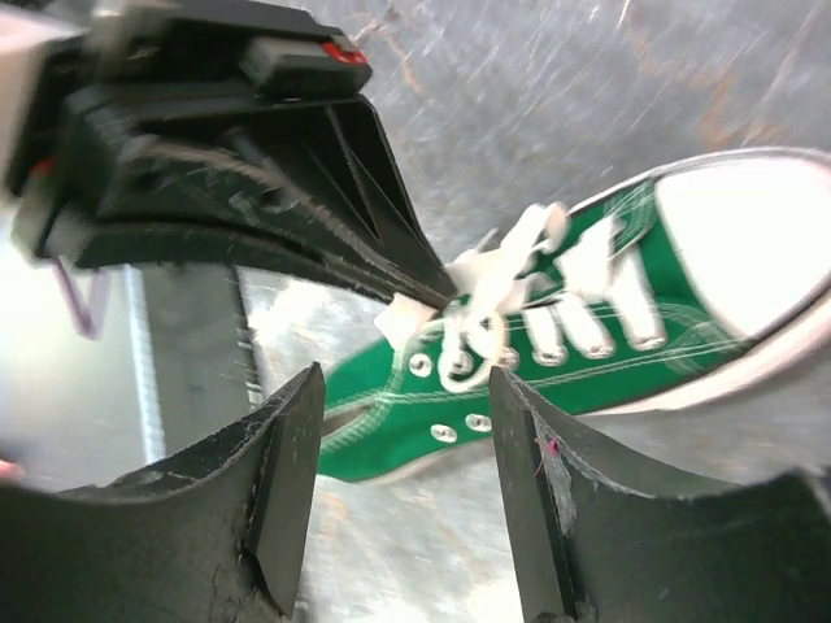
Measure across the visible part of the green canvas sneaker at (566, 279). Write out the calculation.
Actual size ~ 8.3 cm
Opposite edges: (549, 206), (599, 413)
Size in pixels = sqrt((599 - 549)**2 + (413 - 206)**2) = 213 px
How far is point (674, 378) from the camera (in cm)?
18.3
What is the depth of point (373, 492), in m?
0.28
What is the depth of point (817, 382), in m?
0.19
